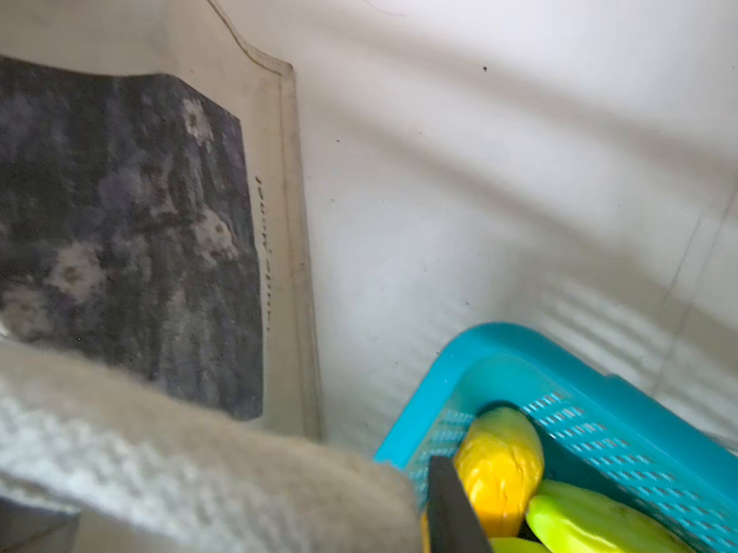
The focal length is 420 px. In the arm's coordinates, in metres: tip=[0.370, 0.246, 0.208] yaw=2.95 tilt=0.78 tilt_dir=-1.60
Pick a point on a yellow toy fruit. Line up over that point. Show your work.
Yellow toy fruit: pixel (602, 537)
Spot straight below the gripper: (424, 432)
Offset right in the picture ≈ 0.080 m
Offset up in the picture ≈ -0.047 m
Picture right, in the arm's axes = (cos(yaw), sin(yaw)) = (cos(2.95), sin(2.95)) = (-0.982, 0.190)
Picture up, in the arm's axes = (-sin(yaw), cos(yaw)) = (-0.190, -0.982)
Move = offset right * picture right + offset up * picture up = 0.080 * (-0.982, 0.190) + (-0.047) * (-0.190, -0.982) = (-0.070, 0.061) m
New position = tip + move = (0.370, 0.246) + (-0.070, 0.061) = (0.300, 0.307) m
Distance to move = sqrt((-0.070)^2 + 0.061^2) = 0.093 m
Lined up before the move (within 0.02 m)? 0.093 >= 0.02, so no
